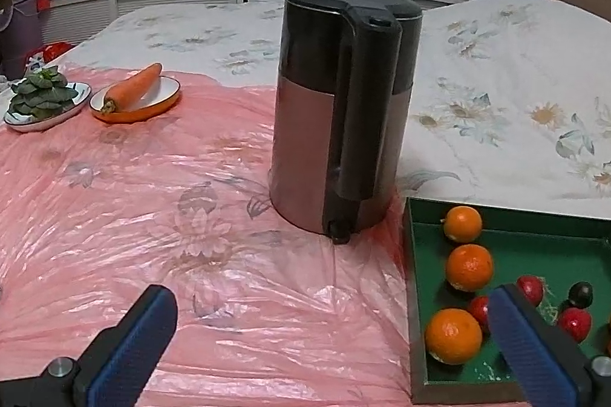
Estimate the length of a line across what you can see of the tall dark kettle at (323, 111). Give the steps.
True size ≈ 12.6 cm
Endpoints: (276, 107), (405, 119)
Size in the image = √((405 - 276)² + (119 - 107)²) = 130 px
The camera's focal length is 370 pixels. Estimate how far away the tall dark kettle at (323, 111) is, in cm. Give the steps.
Depth = focal length · true size / size in the image = 370 · 12.6 / 130 = 35.9 cm
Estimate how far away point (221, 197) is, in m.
0.400
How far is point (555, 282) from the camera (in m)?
0.328
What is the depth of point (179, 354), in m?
0.231
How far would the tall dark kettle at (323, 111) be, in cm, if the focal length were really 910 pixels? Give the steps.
Depth = focal length · true size / size in the image = 910 · 12.6 / 130 = 88.2 cm
